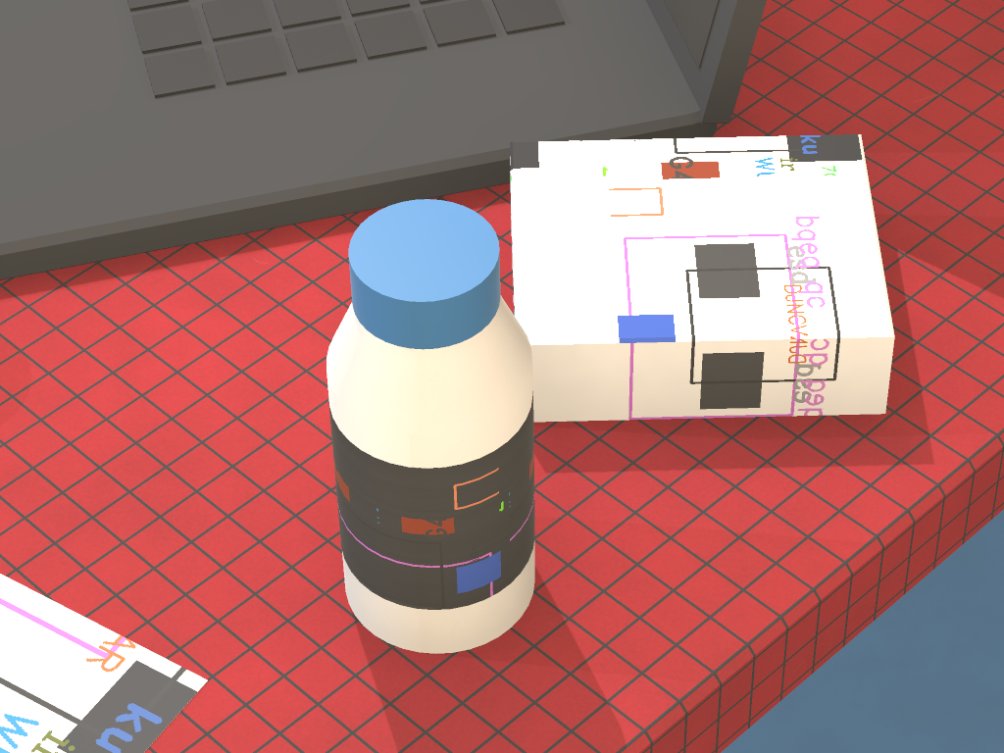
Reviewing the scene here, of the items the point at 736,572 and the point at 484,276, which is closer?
the point at 484,276

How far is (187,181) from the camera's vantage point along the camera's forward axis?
2.298 ft

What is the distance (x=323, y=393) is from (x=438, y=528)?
0.311ft

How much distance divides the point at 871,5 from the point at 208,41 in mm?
182

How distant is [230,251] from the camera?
2.296 feet

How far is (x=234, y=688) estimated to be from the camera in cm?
60.2

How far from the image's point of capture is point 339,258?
69.7cm

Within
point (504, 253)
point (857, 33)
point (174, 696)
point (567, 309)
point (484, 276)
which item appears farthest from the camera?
point (857, 33)

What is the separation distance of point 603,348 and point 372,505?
0.084m

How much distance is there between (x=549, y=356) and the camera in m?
0.640

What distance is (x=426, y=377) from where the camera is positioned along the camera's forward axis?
553 mm

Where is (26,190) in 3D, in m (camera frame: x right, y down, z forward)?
(-0.120, -0.047, 0.699)

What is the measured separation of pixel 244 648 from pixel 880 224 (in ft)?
0.670

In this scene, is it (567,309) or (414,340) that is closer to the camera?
(414,340)

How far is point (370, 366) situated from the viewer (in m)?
0.557

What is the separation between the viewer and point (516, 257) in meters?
0.657

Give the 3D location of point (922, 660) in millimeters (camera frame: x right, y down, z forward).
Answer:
(256, 173, 1690)

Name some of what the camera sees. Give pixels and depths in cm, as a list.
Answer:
- box (699, 277): 65.1 cm
